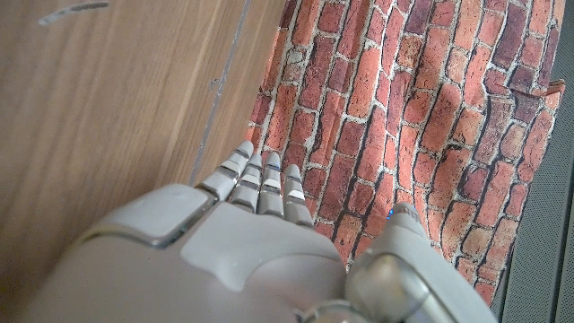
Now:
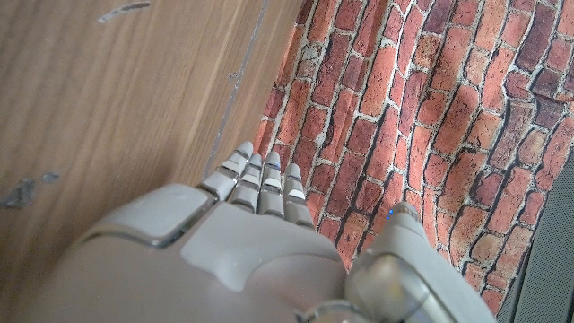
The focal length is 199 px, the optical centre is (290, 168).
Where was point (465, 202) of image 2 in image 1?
[454, 198]
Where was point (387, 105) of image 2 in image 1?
[374, 106]
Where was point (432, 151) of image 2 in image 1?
[420, 149]
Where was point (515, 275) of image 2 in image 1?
[504, 266]
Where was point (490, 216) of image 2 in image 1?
[478, 210]
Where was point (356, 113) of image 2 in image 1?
[344, 115]
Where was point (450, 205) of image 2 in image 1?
[440, 202]
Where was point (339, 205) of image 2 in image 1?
[331, 208]
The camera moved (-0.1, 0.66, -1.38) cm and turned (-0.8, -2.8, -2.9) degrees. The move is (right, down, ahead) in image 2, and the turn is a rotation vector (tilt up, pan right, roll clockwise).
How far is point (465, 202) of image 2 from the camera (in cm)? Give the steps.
In image 1: (454, 198)
Lens distortion: small
Without the rotation = (454, 198) rotated by (0.8, 2.8, 2.9) degrees = (469, 205)
Disparity in x = 469 - 465 = 4 px, too small to triangulate
Depth by eye ≈ 58.5 cm
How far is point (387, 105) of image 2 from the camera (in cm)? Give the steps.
In image 1: (374, 106)
Lens distortion: small
Without the rotation = (374, 106) rotated by (0.8, 2.8, 2.9) degrees = (389, 106)
Disparity in x = 389 - 387 = 2 px, too small to triangulate
Depth by eye ≈ 54.3 cm
